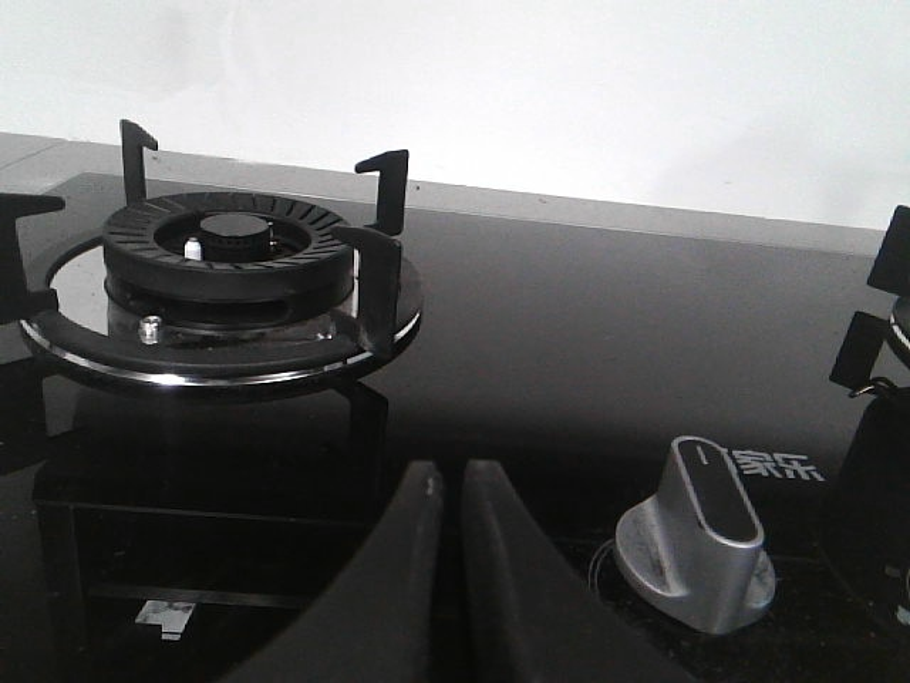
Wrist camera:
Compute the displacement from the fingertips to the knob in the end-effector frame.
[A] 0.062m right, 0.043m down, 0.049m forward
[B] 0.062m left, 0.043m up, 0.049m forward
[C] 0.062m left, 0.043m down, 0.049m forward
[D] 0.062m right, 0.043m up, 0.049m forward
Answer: A
